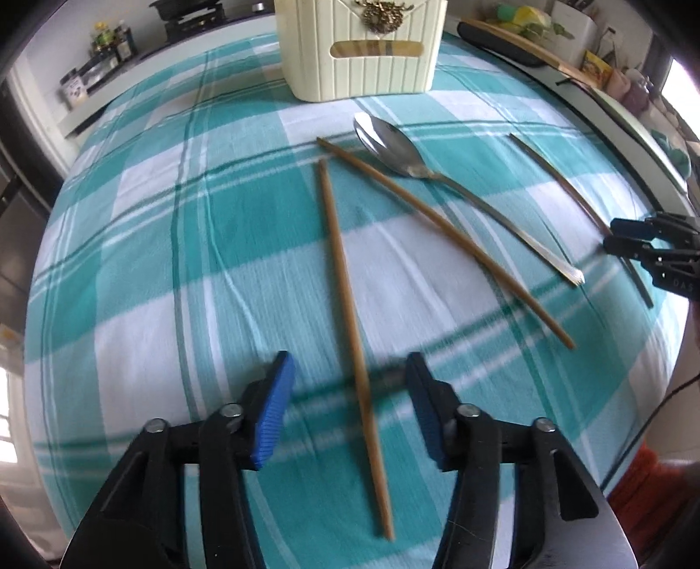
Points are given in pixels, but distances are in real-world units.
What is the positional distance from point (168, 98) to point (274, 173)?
1.072 ft

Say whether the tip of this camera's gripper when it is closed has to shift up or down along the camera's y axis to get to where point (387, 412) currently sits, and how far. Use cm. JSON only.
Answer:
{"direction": "down", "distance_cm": 2.2}

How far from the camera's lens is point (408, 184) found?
0.17m

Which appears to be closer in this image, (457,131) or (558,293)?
(558,293)

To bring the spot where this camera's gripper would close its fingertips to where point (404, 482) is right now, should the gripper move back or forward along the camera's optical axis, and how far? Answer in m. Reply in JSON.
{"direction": "back", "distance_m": 0.031}

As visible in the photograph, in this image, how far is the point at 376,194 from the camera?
0.17 m

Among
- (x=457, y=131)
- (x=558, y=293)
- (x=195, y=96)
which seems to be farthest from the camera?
(x=195, y=96)

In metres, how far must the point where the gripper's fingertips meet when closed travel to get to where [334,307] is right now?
0.03

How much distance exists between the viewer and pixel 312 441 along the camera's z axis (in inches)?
4.29

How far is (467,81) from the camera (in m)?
0.28

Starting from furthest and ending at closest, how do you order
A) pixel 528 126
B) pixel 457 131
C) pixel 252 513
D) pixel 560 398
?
pixel 528 126
pixel 457 131
pixel 560 398
pixel 252 513

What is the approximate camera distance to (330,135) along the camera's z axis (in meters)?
0.20

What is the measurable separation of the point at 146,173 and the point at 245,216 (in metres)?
0.15

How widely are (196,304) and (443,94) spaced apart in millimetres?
332

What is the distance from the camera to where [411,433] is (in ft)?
0.36

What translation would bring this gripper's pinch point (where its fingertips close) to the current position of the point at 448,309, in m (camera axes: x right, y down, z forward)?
(0.053, -0.025, 0.006)

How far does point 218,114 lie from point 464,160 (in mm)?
255

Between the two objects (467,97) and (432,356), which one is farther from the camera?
(467,97)

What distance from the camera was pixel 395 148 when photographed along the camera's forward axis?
0.17 metres

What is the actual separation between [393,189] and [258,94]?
222mm

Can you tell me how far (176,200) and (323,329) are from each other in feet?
0.51

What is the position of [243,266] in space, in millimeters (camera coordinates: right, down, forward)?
(-60, -13, 146)

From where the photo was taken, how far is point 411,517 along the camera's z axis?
3.59 inches

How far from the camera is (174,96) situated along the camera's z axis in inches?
10.65

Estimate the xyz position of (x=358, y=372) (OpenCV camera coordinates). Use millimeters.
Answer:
(5, 39, 123)

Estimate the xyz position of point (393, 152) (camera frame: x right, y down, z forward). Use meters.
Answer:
(0.031, -0.095, 0.168)

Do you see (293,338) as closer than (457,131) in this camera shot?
Yes
